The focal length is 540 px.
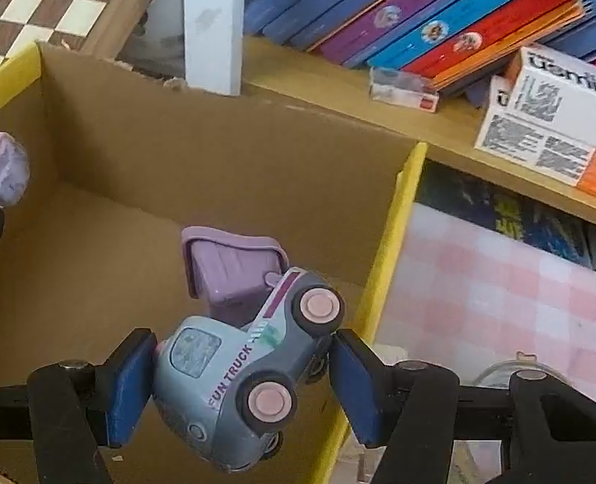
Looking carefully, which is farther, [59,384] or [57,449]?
[59,384]

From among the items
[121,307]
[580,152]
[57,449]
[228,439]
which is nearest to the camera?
[57,449]

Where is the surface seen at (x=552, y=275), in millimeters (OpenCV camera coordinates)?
(190, 26, 373)

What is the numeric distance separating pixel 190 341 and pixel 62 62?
0.238 metres

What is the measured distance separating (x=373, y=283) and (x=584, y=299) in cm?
24.3

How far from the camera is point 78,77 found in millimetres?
293

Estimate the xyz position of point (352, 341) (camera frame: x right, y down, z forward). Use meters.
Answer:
(0.013, 0.023, 0.125)

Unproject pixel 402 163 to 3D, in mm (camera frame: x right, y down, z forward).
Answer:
(53, -39, 267)

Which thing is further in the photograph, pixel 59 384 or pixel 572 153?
pixel 572 153

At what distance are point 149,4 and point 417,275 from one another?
29.4 centimetres

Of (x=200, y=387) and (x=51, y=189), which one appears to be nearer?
(x=200, y=387)

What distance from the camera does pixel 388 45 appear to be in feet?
1.375

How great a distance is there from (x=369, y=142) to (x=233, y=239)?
14.0 cm

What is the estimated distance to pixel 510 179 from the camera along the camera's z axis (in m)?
0.386

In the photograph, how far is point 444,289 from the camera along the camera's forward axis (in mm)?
353

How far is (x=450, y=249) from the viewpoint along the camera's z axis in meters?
0.376

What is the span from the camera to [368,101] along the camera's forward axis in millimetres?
416

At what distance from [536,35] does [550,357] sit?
22.1 centimetres

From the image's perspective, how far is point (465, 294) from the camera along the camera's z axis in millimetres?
352

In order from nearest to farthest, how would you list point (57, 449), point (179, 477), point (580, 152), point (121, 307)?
point (57, 449) < point (179, 477) < point (121, 307) < point (580, 152)

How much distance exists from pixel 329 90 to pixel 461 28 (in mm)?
118

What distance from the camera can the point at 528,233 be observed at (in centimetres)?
48.9

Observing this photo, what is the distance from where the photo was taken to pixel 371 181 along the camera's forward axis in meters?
0.280
